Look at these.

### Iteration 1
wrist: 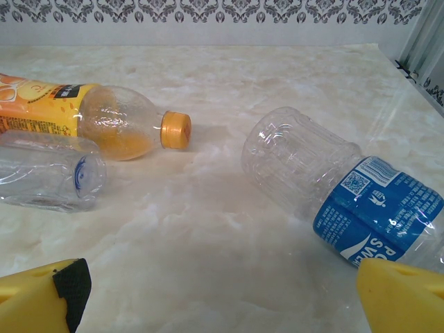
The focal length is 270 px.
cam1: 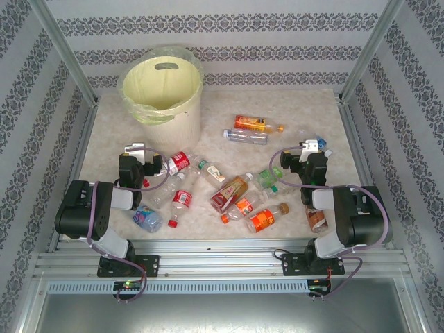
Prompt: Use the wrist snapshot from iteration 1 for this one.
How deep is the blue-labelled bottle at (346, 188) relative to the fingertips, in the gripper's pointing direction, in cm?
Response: Around 6.6 cm

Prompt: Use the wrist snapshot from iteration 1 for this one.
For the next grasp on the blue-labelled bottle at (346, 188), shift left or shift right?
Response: Right


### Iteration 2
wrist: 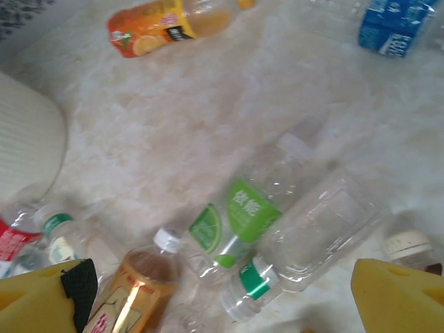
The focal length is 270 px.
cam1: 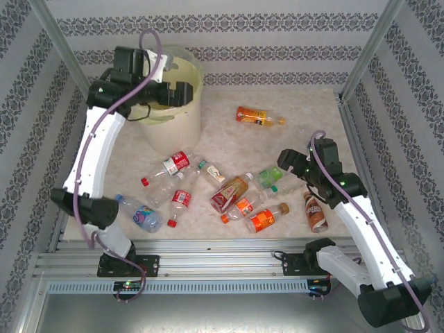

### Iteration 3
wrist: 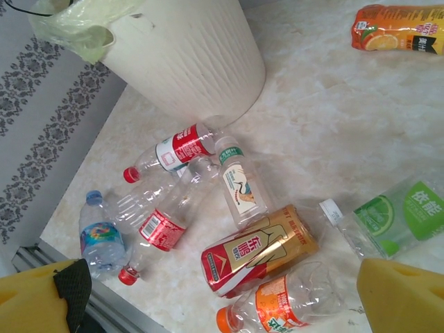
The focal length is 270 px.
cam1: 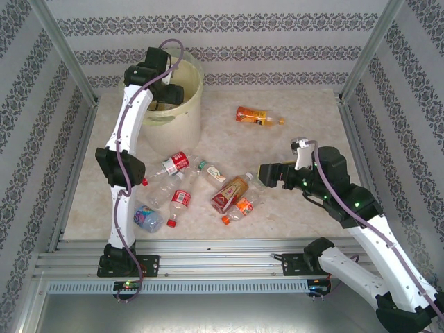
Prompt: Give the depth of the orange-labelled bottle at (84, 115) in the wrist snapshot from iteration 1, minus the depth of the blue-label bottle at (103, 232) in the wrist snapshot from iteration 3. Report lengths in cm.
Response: -26.8 cm

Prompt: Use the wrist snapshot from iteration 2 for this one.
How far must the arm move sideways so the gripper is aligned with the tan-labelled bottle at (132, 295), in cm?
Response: 8.8 cm left

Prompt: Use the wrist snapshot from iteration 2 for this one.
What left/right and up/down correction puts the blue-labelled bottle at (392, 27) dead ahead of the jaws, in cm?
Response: 15.0 cm right, 8.2 cm up

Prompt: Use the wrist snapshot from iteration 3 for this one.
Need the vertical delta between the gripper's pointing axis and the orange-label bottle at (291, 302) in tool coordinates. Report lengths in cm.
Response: 17.4 cm down

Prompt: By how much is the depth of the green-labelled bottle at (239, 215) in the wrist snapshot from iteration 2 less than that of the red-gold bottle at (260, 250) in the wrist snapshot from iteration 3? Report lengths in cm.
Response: 7.2 cm

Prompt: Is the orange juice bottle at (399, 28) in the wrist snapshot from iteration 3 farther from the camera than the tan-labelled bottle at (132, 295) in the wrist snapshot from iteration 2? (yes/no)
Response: Yes

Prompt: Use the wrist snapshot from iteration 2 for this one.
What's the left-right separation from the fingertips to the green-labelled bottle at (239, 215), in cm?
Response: 1.6 cm right

